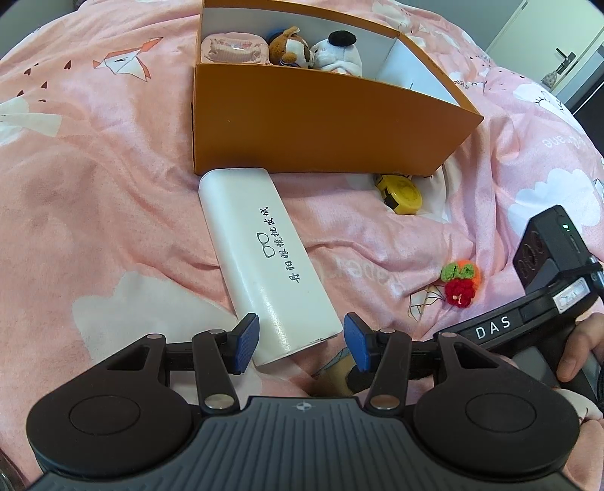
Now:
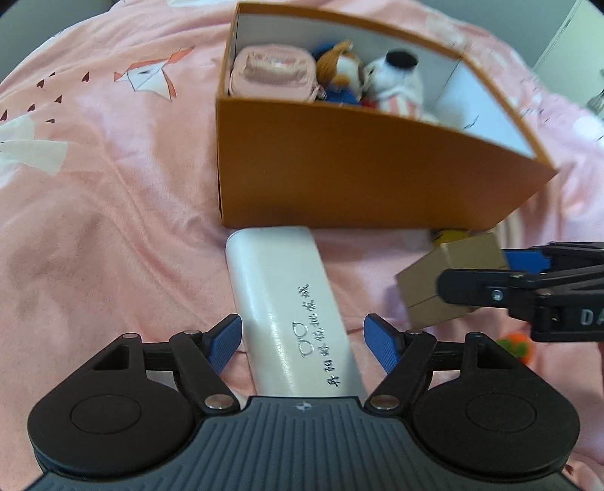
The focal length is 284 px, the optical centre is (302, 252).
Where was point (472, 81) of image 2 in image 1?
[408, 53]
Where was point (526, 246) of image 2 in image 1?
[464, 187]
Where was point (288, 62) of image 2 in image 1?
[245, 45]
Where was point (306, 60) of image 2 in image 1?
[260, 44]
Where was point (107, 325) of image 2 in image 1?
[104, 240]
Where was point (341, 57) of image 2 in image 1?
[289, 40]
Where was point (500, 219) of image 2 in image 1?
[438, 165]
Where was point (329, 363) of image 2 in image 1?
[290, 264]
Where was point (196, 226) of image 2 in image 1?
[173, 174]
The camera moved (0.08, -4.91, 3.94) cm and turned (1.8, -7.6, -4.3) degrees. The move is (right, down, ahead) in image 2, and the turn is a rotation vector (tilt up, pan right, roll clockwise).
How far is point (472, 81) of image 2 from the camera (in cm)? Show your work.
In image 1: (408, 53)
Lens distortion: too large to triangulate
Depth ≈ 26.4 cm
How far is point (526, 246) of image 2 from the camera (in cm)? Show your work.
In image 1: (464, 187)
Lens distortion: too large to triangulate
Depth ≈ 25.2 cm
